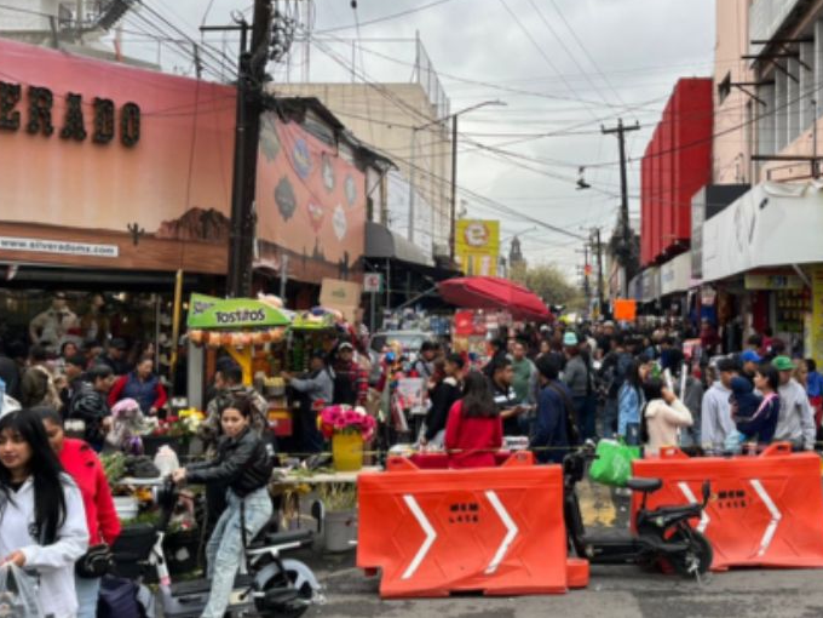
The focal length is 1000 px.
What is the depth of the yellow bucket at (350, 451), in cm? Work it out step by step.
Endpoints: (348, 430), (348, 472)
Physical span: about 38.1 cm
Span in pixels = 472 - 430 = 42 px
Depth = focal length * physical span / span in pixels = 1000 * 38.1 / 42 = 907.1 cm
